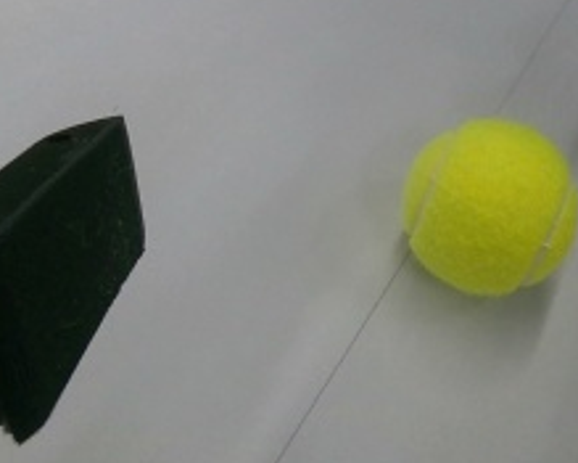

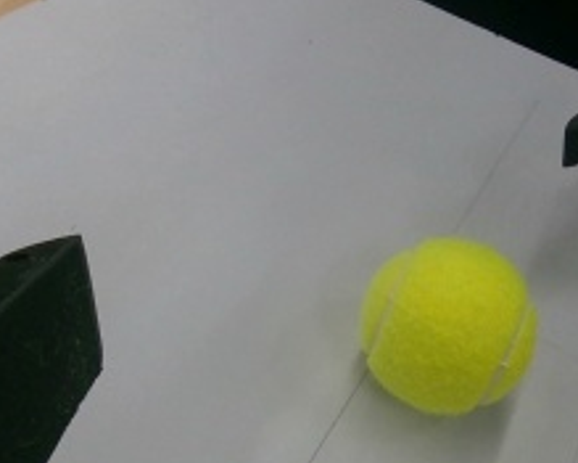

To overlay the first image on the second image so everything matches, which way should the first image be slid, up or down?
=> down
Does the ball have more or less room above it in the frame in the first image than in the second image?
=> less
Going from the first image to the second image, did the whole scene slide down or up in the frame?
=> down
